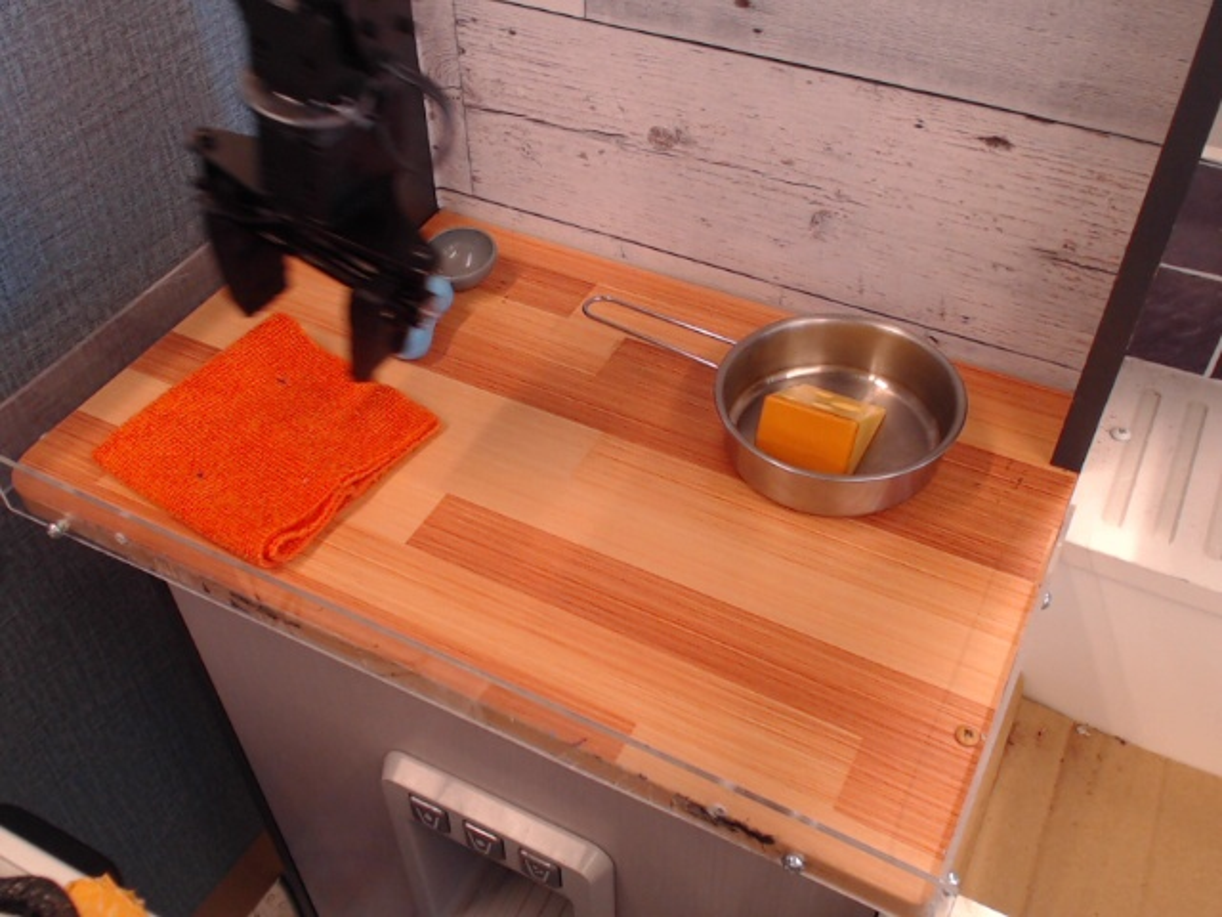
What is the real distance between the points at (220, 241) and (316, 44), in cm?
10.5
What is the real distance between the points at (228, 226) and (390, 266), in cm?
6.3
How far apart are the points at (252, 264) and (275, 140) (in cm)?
7.4
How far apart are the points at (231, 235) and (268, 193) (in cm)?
3.1
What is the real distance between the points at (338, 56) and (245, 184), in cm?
7.3
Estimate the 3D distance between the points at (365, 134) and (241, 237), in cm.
7.0
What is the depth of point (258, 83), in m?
0.36
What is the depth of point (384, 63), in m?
0.37
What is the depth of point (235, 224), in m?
0.42
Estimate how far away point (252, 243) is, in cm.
43.5
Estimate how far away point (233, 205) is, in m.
0.42
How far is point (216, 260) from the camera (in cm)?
43.4
